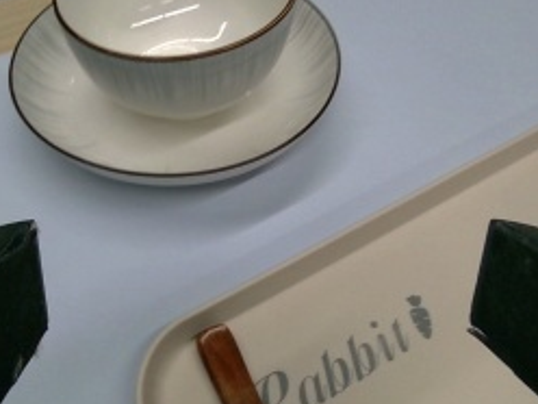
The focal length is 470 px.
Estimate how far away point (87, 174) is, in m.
0.25
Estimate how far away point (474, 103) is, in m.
0.28
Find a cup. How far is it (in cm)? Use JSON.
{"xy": [176, 38], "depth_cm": 26.6}
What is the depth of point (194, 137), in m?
0.25
